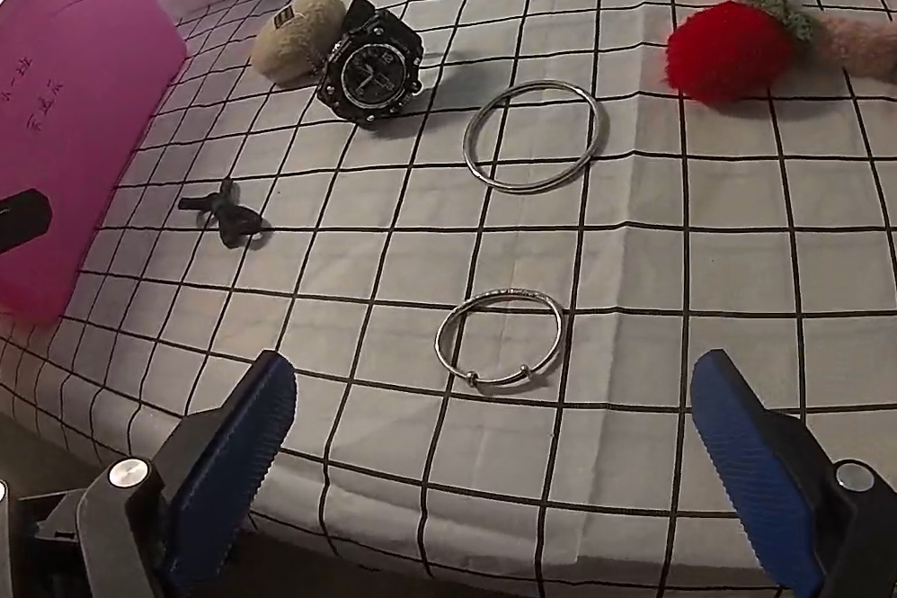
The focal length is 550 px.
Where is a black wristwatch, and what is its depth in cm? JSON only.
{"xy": [368, 78], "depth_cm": 30.0}
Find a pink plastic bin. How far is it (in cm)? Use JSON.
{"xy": [48, 90], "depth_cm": 30.3}
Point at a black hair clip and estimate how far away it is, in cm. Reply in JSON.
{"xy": [238, 224], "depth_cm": 30.1}
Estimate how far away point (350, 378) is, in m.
0.236
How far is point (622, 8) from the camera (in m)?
0.316
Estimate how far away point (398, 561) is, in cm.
19.9
